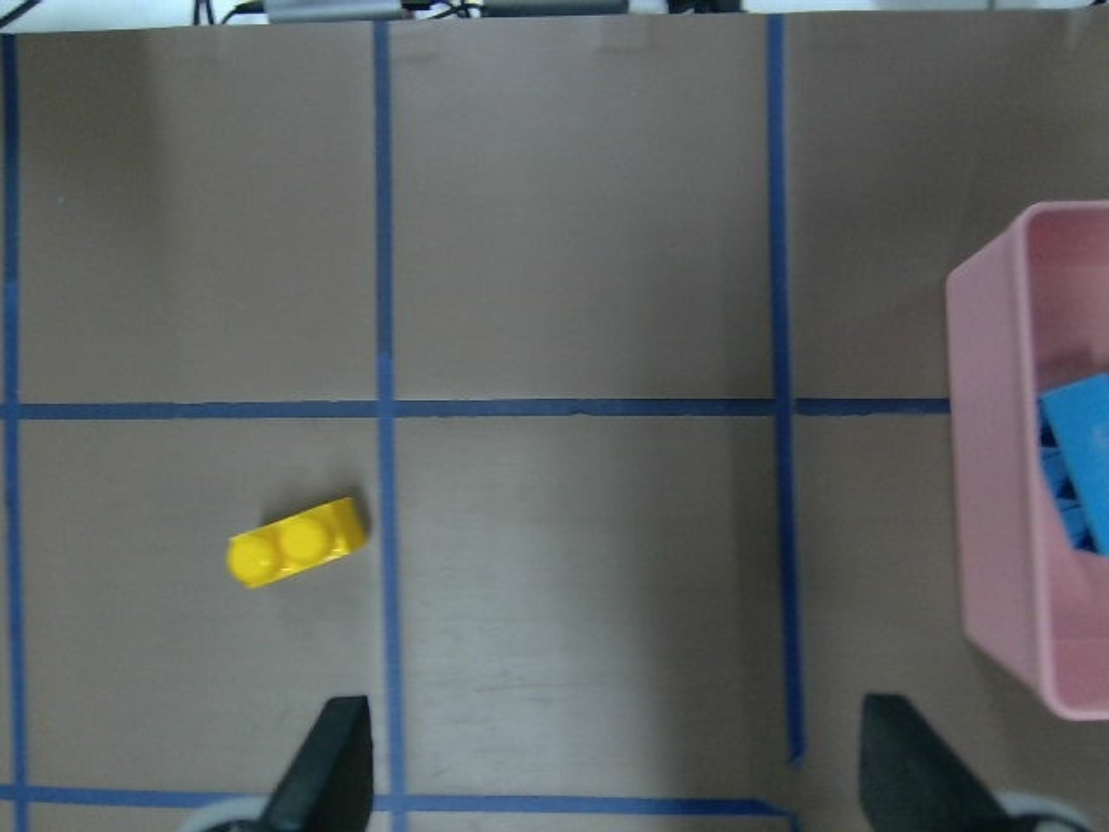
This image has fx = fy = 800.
**Question:** Listing the yellow block at x=324, y=533 and the blue block at x=1076, y=408 by position from left to right, someone accidentally reversed the order. Which ended up first, the yellow block at x=324, y=533 or the blue block at x=1076, y=408?
A: the blue block
B: the yellow block
**Answer:** A

**Question:** Would pushing the blue block at x=1076, y=408 to the right, as seen from the camera, move it toward the yellow block at x=324, y=533?
A: yes
B: no
**Answer:** B

**Question:** Treated as a south-up map, would the yellow block at x=324, y=533 lie to the north of the blue block at x=1076, y=408?
A: no
B: yes
**Answer:** B

**Question:** Which is safer from a crop that removes the top part of the photo, the yellow block at x=324, y=533 or the blue block at x=1076, y=408?
A: the blue block
B: the yellow block
**Answer:** B

